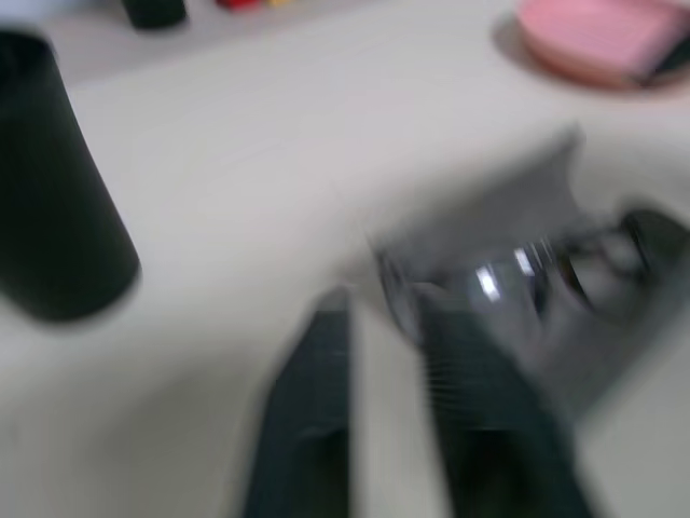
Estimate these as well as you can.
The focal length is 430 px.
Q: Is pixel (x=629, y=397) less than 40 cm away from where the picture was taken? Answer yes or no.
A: Yes.
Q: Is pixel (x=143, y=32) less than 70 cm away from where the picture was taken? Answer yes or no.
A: Yes.
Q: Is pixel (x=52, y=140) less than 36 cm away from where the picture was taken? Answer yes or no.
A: Yes.
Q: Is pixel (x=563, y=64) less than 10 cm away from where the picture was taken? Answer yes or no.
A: No.
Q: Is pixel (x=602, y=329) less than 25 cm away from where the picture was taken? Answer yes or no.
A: Yes.
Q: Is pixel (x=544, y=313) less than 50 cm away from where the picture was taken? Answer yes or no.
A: Yes.
